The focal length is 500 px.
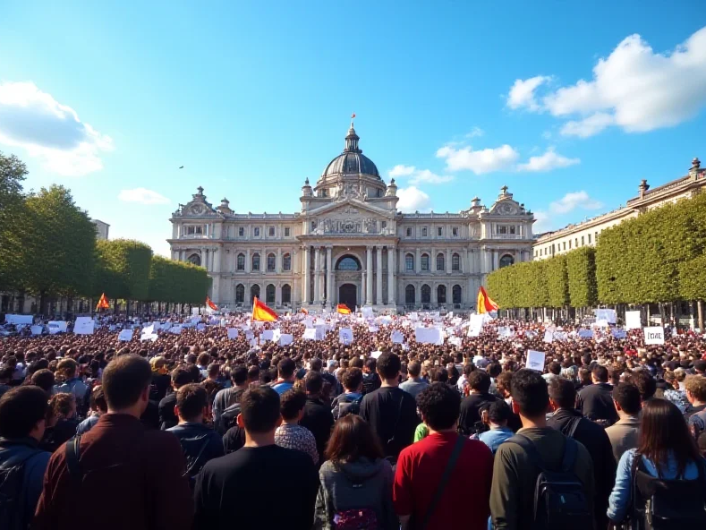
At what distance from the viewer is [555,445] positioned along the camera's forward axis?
378 cm

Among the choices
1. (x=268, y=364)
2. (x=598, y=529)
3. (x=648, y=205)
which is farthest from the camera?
(x=648, y=205)

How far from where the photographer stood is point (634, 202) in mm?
63537

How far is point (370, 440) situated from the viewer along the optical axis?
373 cm

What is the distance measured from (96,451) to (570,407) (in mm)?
4255

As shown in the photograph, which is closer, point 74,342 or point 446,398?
point 446,398

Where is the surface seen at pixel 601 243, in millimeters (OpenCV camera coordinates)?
(21919, -1846, 43904)

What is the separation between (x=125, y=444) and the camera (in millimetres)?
3137

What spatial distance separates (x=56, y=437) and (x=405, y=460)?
3.91 m

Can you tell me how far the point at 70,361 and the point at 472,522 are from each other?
284 inches

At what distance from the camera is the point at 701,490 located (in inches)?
146

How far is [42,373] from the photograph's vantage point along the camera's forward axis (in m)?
6.61

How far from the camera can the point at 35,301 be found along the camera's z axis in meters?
64.9

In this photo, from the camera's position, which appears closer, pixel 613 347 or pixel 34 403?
pixel 34 403

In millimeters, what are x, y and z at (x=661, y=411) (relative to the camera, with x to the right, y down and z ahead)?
(2401, 1138, 3876)

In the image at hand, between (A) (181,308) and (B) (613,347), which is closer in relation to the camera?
(B) (613,347)

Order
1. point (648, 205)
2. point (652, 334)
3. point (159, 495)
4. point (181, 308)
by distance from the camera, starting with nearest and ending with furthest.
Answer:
point (159, 495) < point (652, 334) < point (648, 205) < point (181, 308)

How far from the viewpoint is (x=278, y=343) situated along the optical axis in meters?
20.6

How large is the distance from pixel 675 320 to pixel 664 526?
41078mm

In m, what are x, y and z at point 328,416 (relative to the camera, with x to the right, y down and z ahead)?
(-0.28, 1.78, 5.82)

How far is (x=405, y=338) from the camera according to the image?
79.0 feet

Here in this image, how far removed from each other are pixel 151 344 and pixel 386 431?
607 inches

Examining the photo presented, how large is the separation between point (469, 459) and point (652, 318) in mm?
60268
